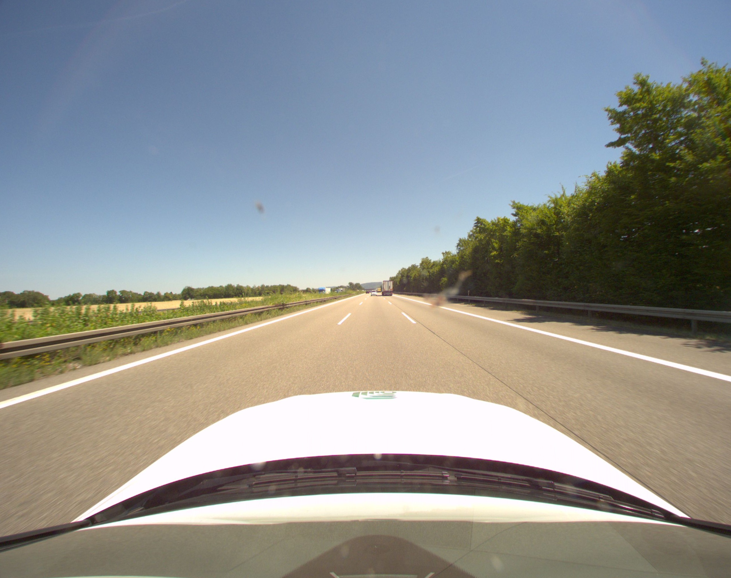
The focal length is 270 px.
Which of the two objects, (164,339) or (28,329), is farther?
(164,339)

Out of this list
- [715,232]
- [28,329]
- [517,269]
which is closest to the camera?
[28,329]

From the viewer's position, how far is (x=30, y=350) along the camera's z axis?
5361mm

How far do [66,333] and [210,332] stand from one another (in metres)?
4.44

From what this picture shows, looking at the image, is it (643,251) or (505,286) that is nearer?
(643,251)

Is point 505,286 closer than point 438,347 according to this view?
No

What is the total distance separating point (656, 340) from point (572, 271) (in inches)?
386

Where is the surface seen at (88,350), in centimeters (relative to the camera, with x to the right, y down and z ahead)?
(-671, 149, 651)

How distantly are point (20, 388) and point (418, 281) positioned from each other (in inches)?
2774

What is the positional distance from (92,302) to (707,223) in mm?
19112

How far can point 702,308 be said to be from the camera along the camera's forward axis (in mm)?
9256

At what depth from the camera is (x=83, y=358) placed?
6.42m

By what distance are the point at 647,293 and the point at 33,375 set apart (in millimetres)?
18509

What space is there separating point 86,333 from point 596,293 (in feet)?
62.7

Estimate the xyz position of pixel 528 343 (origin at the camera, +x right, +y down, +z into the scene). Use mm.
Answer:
(4329, 1512, 7507)

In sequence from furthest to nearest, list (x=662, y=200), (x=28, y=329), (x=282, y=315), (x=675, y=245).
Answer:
(x=282, y=315) > (x=662, y=200) > (x=675, y=245) > (x=28, y=329)

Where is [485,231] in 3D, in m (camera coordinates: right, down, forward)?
(12.08, -5.80, 28.85)

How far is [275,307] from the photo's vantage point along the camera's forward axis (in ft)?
61.9

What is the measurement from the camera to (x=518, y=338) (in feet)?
27.1

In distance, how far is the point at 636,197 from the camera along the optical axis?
453 inches

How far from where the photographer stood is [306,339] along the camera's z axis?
8755mm

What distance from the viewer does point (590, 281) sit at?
14.2 metres

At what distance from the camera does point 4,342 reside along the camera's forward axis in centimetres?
520
